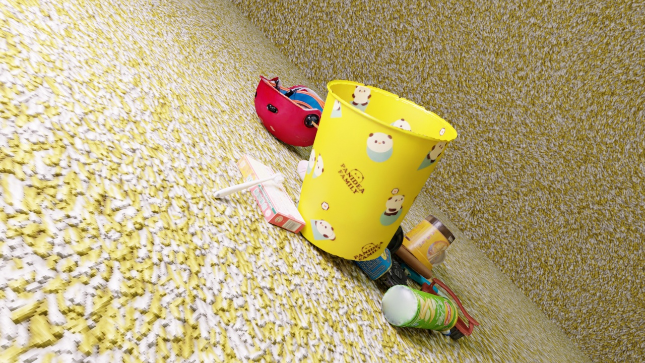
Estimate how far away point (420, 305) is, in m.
0.84
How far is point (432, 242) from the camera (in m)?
1.19
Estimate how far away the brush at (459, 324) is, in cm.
103.3
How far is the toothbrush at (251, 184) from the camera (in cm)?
73.9
